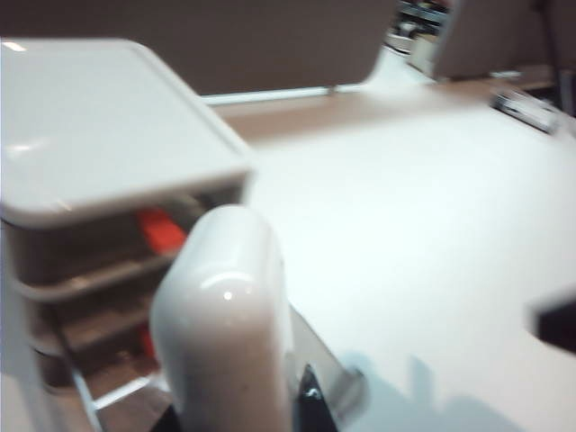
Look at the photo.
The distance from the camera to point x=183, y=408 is 70 mm.
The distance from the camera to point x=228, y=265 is 65 mm.
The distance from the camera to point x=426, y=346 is 371 mm.
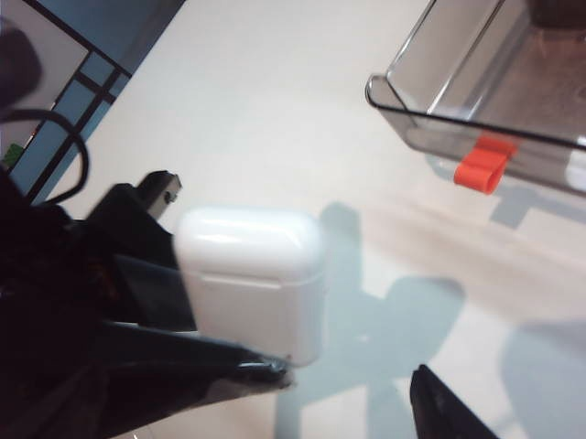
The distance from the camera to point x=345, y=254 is 286 mm.
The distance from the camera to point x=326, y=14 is 439 mm.
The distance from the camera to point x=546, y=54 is 262 mm.
